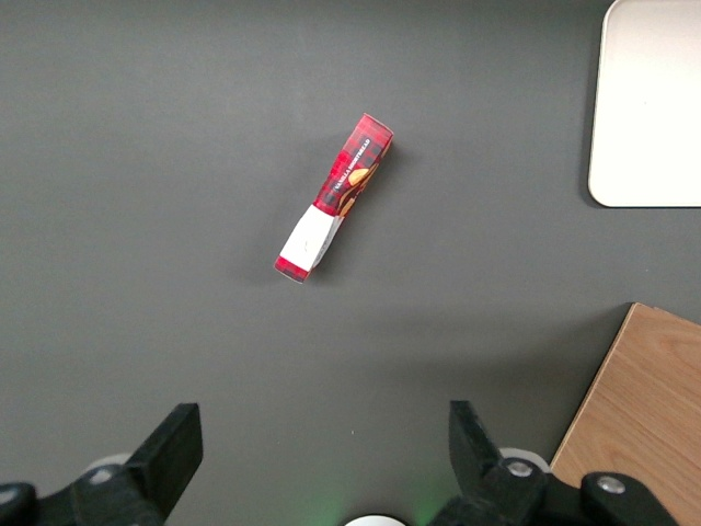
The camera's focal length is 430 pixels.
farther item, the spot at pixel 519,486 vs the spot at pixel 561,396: the spot at pixel 561,396
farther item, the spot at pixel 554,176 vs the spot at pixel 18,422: the spot at pixel 18,422
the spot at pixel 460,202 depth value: 58.9 cm
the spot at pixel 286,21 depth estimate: 55.5 cm
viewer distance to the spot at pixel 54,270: 63.1 cm
